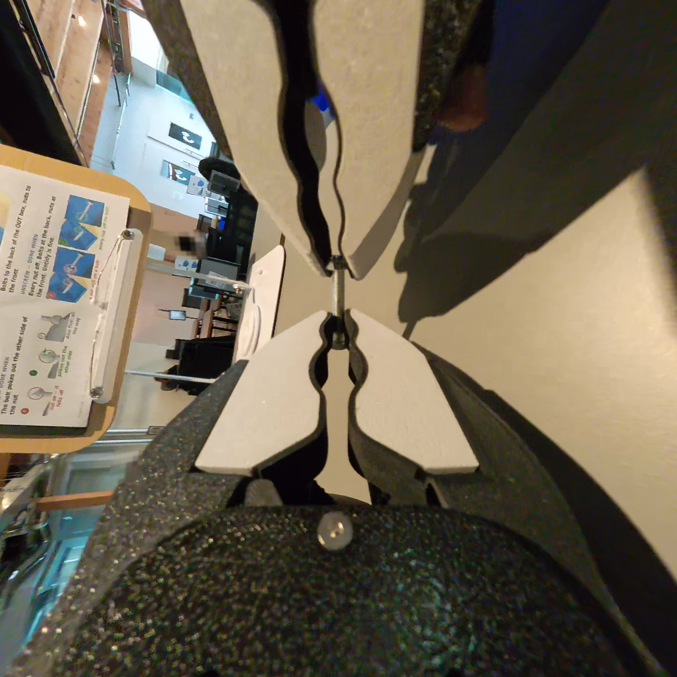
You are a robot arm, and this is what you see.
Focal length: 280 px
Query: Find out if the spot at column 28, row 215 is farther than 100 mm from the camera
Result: yes
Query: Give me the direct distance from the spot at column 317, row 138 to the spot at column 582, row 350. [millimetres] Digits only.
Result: 132
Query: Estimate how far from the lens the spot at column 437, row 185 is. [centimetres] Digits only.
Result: 15.0
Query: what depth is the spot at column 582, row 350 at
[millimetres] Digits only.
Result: 88
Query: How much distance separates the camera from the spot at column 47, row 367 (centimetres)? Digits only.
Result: 32.4
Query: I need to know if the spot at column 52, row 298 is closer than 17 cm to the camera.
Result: no
